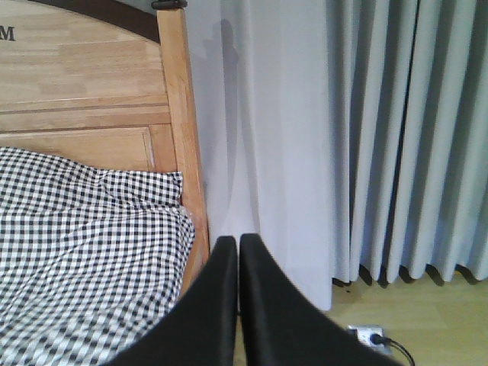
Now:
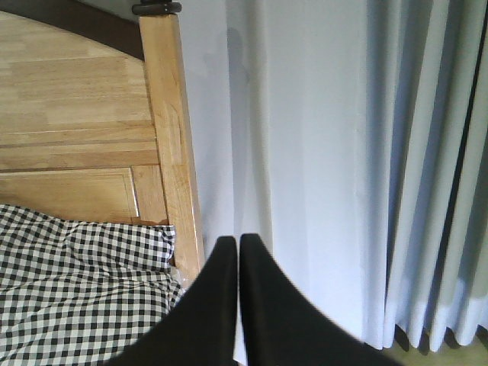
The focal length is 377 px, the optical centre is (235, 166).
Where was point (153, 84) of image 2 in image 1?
[167, 61]
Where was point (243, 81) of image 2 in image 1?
[234, 60]
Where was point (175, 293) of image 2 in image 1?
[184, 221]
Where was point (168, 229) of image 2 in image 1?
[177, 174]
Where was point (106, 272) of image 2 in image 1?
[131, 205]
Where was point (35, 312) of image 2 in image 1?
[84, 224]
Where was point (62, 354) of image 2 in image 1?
[106, 250]
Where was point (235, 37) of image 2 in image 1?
[228, 26]
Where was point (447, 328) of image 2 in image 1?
[402, 266]
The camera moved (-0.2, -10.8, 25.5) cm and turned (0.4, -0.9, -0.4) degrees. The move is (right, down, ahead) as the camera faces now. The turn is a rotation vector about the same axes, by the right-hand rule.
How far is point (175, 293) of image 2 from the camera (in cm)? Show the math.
Same point in image 1: (184, 221)
Lens distortion: small
Corrected for the turn = (184, 221) rotated by (-0.4, 0.9, 0.4) degrees = (190, 223)
Disparity in y = 223 - 293 = -70 px
Pixels from centre = 223 - 166 = 57 px
Depth = (focal length * move down - pixels from centre * move ahead) / disparity = (377 * (-10.8) - 57 * 25.5) / (-70) = (-4071.6 - 1453.5) / (-70) = -5525.1 / (-70) = 78.9 cm
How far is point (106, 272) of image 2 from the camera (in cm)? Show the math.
Same point in image 1: (131, 205)
Lens distortion: small
Corrected for the turn = (131, 205) rotated by (-0.4, 0.9, 0.4) degrees = (137, 207)
Disparity in y = 207 - 272 = -65 px
Pixels from centre = 207 - 166 = 41 px
Depth = (focal length * move down - pixels from centre * move ahead) / disparity = (377 * (-10.8) - 41 * 25.5) / (-65) = (-4071.6 - 1045.5) / (-65) = -5117.1 / (-65) = 78.7 cm
